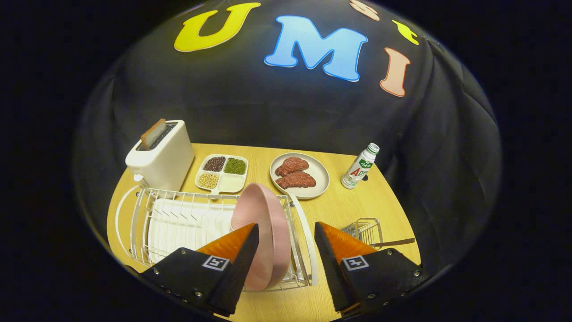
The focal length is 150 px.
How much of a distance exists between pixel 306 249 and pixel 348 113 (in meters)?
0.573

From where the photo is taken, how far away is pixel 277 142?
613 mm

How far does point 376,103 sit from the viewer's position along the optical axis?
50.0 centimetres

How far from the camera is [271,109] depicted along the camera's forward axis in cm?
49.8

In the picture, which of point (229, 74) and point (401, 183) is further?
point (401, 183)

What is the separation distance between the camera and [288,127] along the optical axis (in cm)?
56.5

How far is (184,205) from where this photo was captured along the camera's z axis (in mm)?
305

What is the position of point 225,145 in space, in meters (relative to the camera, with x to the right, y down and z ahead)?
(-0.269, -0.100, 0.555)

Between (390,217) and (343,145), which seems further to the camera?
(343,145)

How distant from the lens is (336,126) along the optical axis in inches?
22.88

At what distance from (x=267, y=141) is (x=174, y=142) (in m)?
0.374

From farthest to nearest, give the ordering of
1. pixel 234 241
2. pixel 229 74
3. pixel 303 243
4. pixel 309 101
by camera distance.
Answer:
pixel 309 101, pixel 229 74, pixel 303 243, pixel 234 241

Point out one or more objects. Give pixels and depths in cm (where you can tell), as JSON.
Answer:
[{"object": "rack", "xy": [178, 215], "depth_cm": 27.7}, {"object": "basket", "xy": [363, 230]}, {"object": "bench", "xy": [357, 205], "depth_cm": 44.4}, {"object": "plate", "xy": [263, 232]}]

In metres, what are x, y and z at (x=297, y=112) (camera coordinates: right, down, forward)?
(0.027, -0.234, 0.521)

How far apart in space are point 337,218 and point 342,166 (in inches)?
11.76

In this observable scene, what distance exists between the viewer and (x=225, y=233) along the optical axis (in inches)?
11.36

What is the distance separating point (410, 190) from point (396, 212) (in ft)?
1.168

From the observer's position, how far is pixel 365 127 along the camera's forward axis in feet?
1.950
